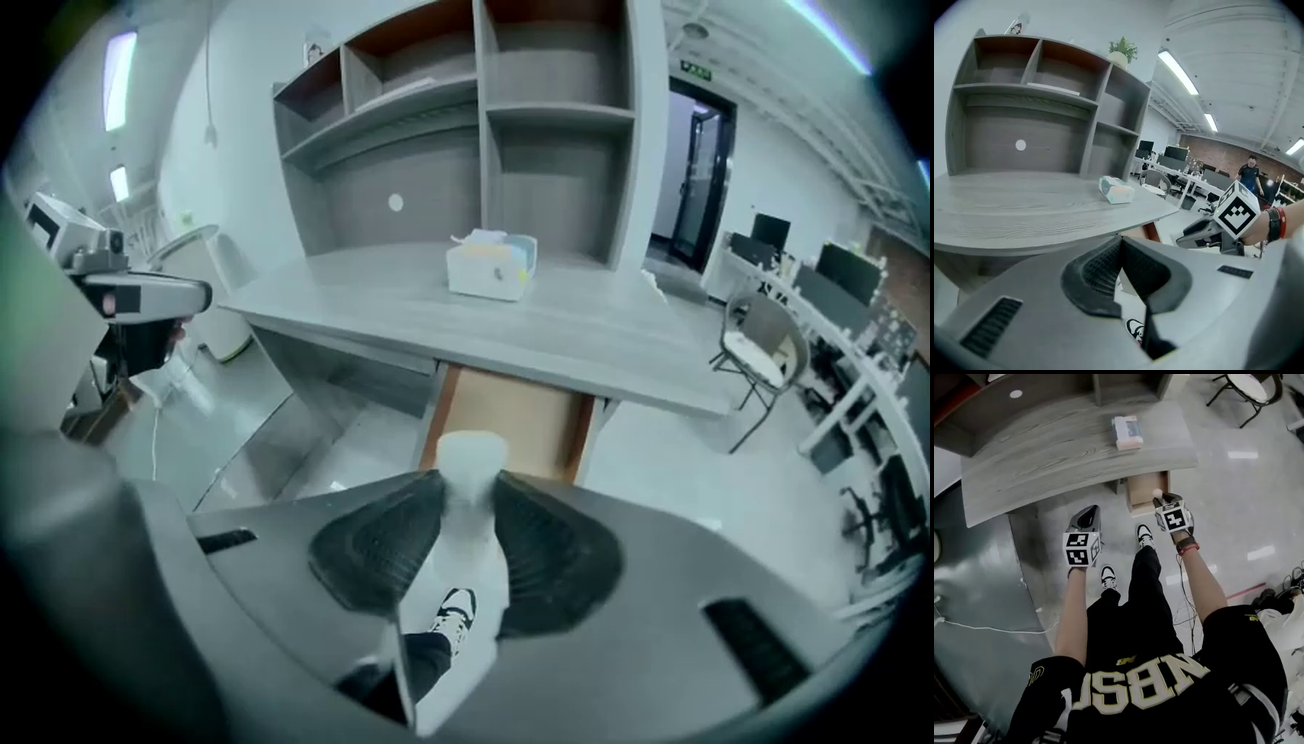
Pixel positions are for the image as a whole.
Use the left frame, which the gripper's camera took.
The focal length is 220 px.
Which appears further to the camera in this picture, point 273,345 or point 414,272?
point 273,345

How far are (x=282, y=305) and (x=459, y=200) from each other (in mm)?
452

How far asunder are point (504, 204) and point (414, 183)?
0.24 meters

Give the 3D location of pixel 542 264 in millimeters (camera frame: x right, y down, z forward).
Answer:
(132, -186, 355)

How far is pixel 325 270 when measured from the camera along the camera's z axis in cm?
41.8

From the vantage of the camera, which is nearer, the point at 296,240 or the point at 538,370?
the point at 538,370

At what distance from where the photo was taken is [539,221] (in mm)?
432

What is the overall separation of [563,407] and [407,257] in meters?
0.40

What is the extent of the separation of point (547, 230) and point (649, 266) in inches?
117.38

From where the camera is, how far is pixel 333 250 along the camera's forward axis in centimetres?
60.8

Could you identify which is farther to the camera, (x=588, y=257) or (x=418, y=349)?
(x=588, y=257)

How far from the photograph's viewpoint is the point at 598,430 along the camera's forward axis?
20.5 cm

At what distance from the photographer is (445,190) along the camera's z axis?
0.45 m

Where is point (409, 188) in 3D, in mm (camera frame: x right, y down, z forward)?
(-155, -476, 470)

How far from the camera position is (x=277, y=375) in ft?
2.53

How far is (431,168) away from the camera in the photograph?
0.42 meters

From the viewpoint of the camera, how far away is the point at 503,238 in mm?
249
